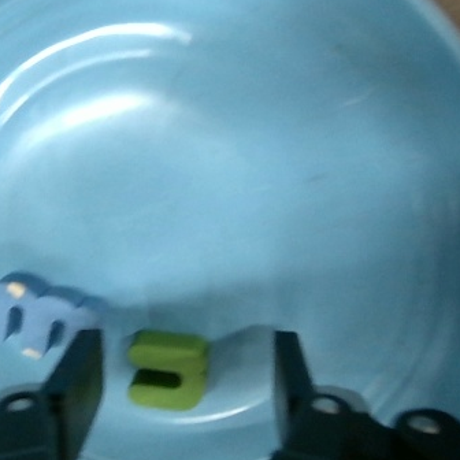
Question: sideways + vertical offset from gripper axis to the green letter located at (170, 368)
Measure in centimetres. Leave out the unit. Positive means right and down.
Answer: (-0.4, -0.6)

